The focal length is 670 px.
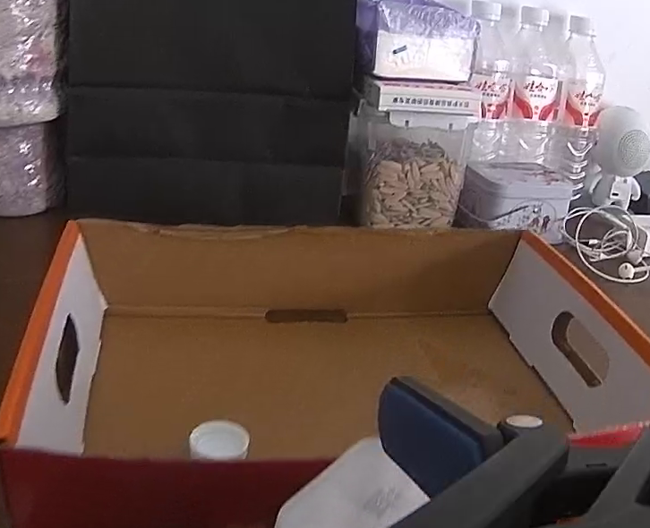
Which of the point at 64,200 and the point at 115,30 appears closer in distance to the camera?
the point at 115,30

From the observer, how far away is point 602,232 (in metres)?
0.682

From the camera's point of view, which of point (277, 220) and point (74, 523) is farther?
point (277, 220)

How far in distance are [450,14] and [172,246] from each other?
1.045ft

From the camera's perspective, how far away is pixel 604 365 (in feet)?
1.236

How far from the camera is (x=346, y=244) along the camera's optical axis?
1.494 ft

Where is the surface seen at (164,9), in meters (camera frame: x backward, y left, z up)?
(-0.531, 0.132, 0.218)

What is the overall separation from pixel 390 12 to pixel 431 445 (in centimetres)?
48.0

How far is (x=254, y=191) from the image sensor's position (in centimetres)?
60.4

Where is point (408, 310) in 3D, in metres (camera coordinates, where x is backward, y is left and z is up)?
(-0.489, -0.062, -0.034)

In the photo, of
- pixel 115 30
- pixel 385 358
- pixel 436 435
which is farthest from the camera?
pixel 115 30

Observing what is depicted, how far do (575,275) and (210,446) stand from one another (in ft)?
0.831

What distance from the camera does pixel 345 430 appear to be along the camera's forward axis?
14.50 inches

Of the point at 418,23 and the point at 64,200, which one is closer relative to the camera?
the point at 418,23

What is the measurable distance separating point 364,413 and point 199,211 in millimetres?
292

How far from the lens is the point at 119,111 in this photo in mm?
557

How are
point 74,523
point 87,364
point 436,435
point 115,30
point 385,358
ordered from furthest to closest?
1. point 115,30
2. point 385,358
3. point 87,364
4. point 74,523
5. point 436,435

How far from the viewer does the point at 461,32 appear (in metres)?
0.560

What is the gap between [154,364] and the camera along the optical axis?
1.304 feet

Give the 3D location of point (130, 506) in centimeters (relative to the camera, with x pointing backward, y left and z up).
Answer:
(-23.4, 7.0, -9.3)

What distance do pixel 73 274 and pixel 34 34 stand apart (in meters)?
0.264

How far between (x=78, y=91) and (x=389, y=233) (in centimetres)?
30.1

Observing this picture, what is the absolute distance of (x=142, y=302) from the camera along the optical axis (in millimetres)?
443
